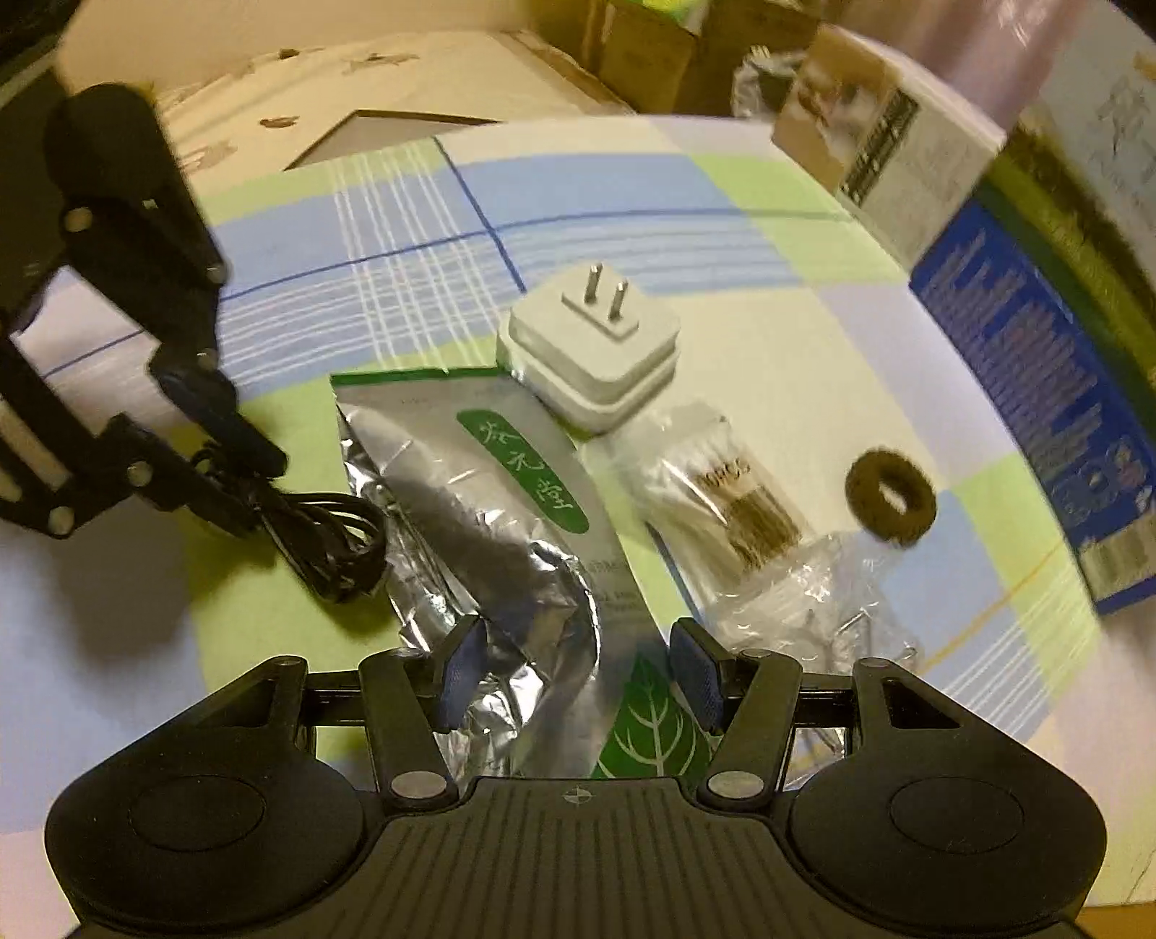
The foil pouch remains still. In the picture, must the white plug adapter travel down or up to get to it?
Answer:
Down.
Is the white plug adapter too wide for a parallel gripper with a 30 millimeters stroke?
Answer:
Yes.
